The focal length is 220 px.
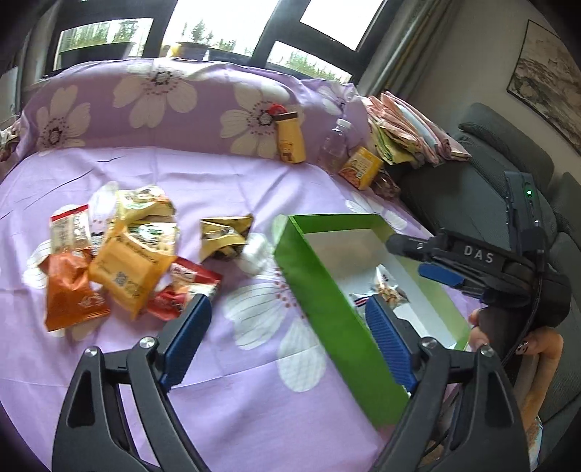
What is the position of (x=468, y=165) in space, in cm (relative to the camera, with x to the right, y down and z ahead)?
(75.3, -30.9, 68.4)

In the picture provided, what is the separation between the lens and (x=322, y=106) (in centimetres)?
59.0

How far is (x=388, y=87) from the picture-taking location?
103.9 cm

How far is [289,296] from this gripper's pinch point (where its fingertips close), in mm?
155

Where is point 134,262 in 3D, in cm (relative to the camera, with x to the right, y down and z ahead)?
(-16.0, 2.5, 18.7)

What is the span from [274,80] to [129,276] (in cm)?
66.1

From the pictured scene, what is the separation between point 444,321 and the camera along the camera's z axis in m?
0.286

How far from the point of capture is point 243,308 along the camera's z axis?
24.2cm

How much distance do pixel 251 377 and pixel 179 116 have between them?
550 millimetres

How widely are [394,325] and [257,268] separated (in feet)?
0.731

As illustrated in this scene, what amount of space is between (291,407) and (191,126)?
57.9cm

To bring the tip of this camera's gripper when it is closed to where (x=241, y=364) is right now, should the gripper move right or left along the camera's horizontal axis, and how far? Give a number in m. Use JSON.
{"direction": "left", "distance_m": 0.050}

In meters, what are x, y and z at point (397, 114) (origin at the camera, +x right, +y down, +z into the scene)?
(0.396, -0.459, 0.667)

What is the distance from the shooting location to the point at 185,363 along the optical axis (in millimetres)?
76

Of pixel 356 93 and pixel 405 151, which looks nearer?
pixel 356 93

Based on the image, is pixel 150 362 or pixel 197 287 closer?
pixel 150 362

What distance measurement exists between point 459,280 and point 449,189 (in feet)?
2.290

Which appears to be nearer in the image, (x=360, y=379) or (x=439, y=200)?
(x=360, y=379)

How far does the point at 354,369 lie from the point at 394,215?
21.04 inches

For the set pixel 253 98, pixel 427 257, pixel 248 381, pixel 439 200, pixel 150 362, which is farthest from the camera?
pixel 439 200

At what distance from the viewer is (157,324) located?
0.188 metres

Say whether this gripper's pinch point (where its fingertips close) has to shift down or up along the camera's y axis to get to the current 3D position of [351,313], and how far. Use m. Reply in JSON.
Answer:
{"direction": "down", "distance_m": 0.038}

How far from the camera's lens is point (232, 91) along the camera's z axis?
0.466 m

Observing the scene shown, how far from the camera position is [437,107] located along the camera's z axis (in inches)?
38.56

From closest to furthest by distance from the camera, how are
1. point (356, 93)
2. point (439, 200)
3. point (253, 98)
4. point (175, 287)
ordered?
1. point (175, 287)
2. point (253, 98)
3. point (356, 93)
4. point (439, 200)

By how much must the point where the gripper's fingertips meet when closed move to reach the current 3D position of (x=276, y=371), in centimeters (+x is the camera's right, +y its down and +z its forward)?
(-1.4, 10.4, 7.0)

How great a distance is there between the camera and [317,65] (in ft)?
3.561
